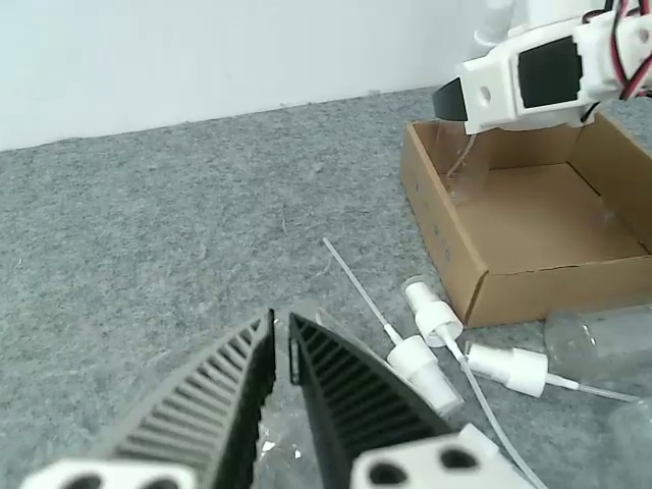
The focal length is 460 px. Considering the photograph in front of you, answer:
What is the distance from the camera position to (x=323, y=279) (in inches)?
12.78

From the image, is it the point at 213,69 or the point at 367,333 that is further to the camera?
the point at 213,69

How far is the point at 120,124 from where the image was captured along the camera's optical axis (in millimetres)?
468

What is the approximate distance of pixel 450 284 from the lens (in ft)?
0.981

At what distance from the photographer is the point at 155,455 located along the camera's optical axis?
0.080m

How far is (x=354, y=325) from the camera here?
0.294 m

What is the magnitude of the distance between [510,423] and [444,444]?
0.182m

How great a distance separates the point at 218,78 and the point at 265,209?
0.172 m

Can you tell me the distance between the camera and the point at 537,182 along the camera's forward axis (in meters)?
0.404

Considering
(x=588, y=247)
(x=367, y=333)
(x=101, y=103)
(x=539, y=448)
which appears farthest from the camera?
(x=101, y=103)

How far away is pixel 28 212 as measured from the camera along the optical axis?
0.370 metres

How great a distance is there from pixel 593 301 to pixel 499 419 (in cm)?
10.7

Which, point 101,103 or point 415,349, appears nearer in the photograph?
point 415,349

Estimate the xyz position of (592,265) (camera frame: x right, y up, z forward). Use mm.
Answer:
(151, -9, 261)

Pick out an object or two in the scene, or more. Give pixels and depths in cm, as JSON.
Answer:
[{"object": "cardboard box", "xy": [530, 219], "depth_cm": 37.6}]

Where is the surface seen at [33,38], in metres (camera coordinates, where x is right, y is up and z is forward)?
(-0.251, 0.181, 0.394)

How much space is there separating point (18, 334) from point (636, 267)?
381mm

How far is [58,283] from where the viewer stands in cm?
32.7
